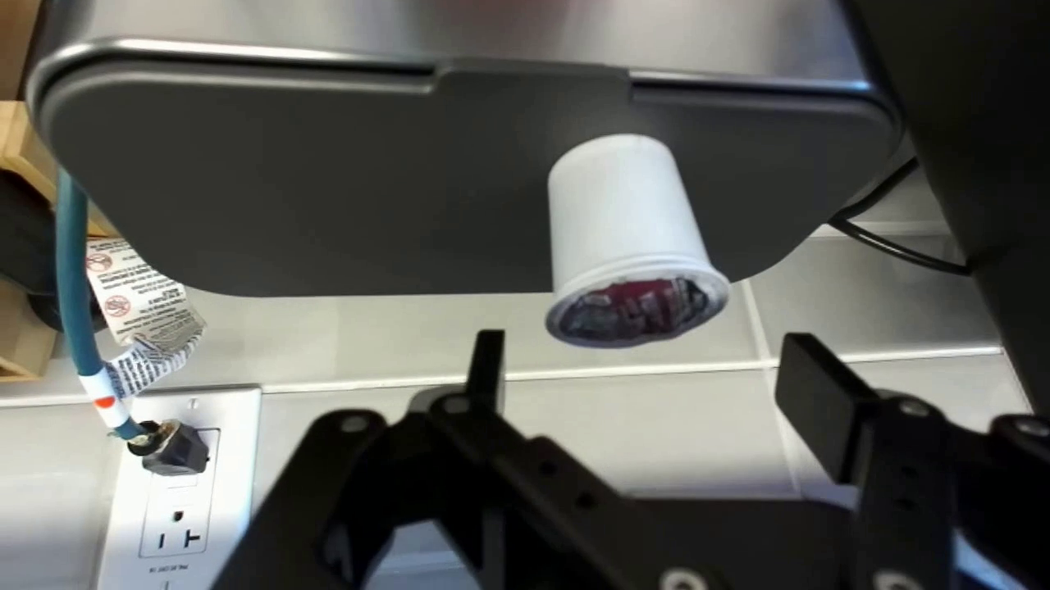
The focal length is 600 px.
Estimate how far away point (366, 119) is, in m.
0.15
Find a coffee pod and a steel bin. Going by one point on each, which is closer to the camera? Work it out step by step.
Coffee pod: pixel (623, 210), depth ≈ 14.8 cm
Steel bin: pixel (328, 188), depth ≈ 16.8 cm
Compare the depths: 14.8 < 16.8
Closer to the camera: coffee pod
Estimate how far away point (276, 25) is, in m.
0.13
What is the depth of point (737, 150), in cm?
17.0
